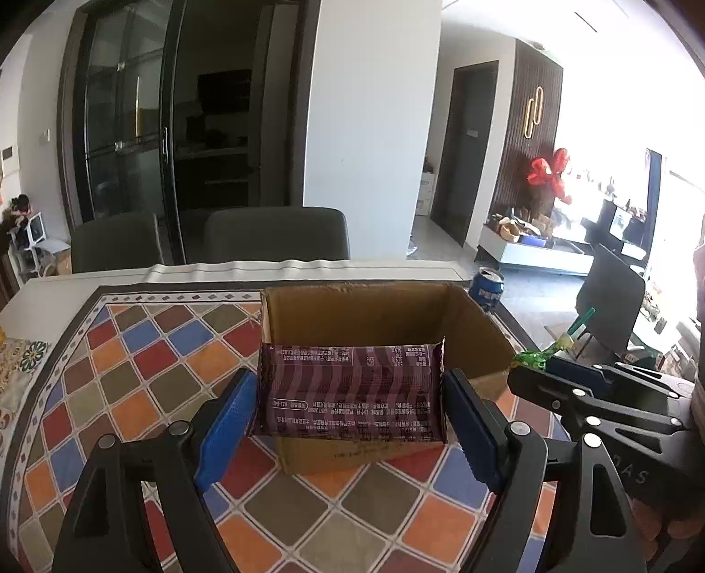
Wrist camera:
i need the depth for the open cardboard box at x=384, y=308
Don't guess: give n/a if it isn't shown.

Depth: 0.326 m.

Point to the blue soda can. Don't guess: give n/a if it isn't shown.

x=488, y=287

Is there a purple snack packet in this image? True or false?

true

